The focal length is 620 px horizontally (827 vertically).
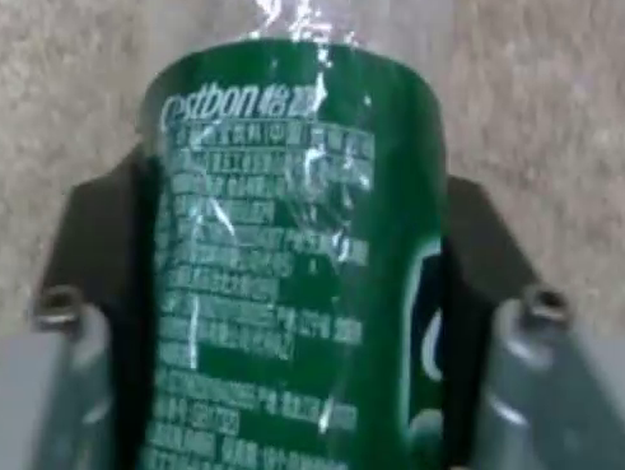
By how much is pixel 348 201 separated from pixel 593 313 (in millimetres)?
70

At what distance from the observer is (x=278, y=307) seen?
0.275ft

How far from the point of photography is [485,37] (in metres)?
0.14

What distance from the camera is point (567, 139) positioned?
0.454 feet

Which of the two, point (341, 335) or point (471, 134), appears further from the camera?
point (471, 134)

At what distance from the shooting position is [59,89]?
0.443 feet

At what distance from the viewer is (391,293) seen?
89mm

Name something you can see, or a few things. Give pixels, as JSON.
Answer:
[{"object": "clear plastic bottle", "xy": [298, 147]}]

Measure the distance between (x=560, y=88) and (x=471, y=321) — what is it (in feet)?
0.21

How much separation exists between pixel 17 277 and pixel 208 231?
0.07m

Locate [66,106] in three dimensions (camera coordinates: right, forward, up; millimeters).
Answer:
(-56, 135, 22)

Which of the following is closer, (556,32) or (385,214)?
(385,214)

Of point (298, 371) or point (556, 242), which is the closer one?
point (298, 371)

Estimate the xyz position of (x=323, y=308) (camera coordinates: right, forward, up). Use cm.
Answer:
(0.1, 8.5, -0.7)

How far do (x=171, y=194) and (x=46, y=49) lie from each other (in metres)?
0.07

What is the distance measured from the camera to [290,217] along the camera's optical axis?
8.6cm

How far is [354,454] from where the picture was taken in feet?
0.28

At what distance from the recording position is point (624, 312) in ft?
0.44
